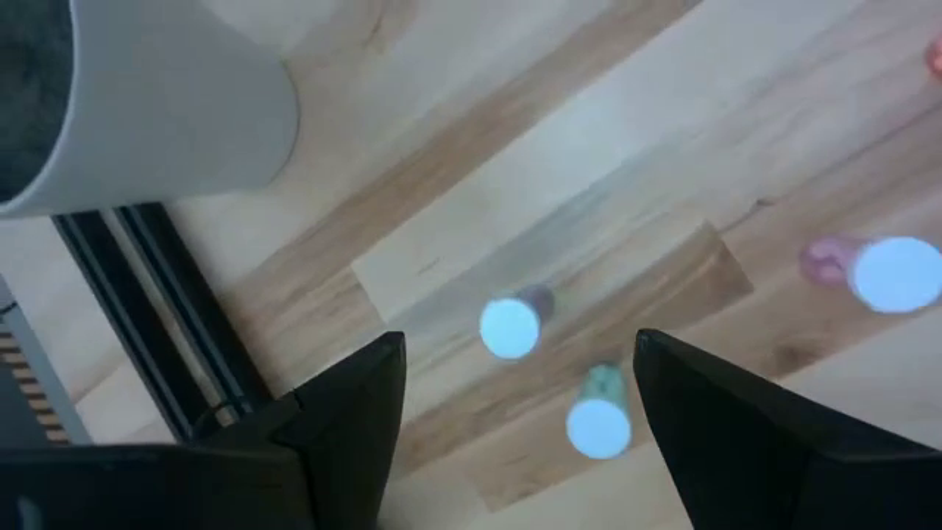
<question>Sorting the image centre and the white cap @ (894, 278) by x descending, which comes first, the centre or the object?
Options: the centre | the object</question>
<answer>the object</answer>
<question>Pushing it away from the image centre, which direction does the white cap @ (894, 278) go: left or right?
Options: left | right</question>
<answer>right</answer>
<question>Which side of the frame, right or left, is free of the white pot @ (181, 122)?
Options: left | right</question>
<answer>right</answer>
